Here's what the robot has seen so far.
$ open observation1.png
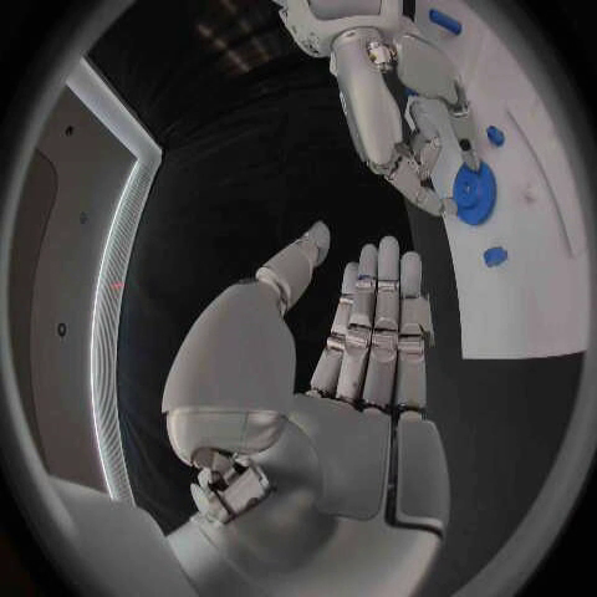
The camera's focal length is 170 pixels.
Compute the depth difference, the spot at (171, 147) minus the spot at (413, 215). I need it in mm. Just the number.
713
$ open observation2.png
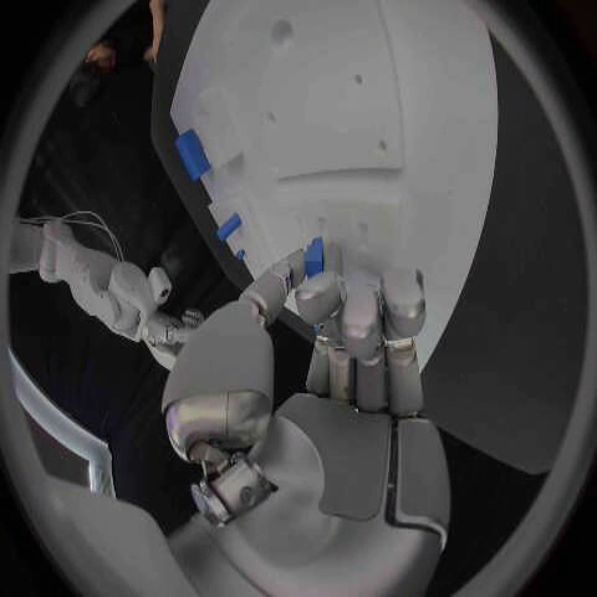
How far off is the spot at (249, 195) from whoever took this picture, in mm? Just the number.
192
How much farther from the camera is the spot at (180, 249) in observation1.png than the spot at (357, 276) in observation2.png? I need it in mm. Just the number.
615
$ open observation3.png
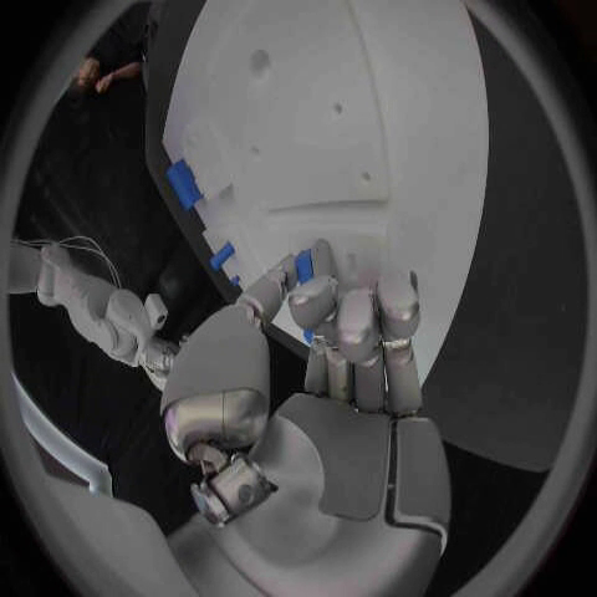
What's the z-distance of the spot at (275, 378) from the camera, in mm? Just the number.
740
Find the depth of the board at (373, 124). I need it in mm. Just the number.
57
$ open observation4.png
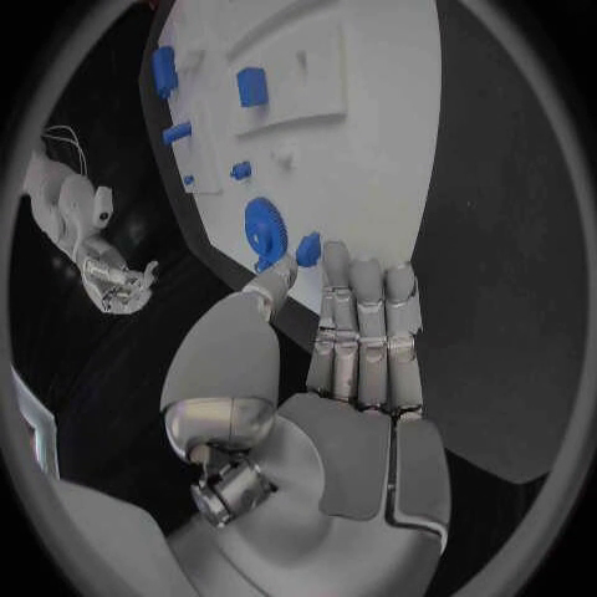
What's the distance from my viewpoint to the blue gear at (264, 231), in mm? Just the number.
160
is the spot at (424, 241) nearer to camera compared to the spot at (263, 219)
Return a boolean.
true
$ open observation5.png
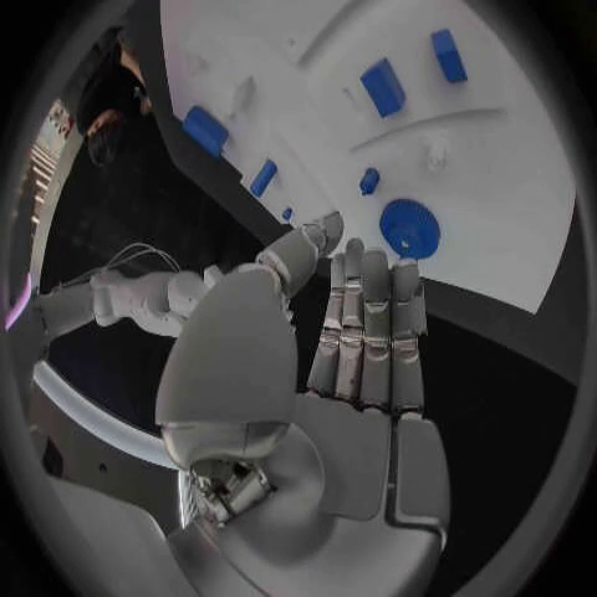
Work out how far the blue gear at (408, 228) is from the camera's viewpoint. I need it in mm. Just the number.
124
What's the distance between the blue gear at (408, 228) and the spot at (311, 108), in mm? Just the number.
112
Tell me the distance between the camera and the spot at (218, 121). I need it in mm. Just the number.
154
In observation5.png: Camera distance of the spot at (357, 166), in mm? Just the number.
126
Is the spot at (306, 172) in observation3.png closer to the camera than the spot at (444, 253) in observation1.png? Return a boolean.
true
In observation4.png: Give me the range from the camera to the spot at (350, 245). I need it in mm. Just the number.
129
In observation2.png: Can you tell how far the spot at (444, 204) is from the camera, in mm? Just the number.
70
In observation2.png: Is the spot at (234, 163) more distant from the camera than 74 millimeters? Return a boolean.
true
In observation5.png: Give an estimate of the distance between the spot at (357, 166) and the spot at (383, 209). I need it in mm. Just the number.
44
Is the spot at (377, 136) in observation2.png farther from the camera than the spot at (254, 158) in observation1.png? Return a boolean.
false
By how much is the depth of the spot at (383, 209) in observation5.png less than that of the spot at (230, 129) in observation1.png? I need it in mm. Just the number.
730
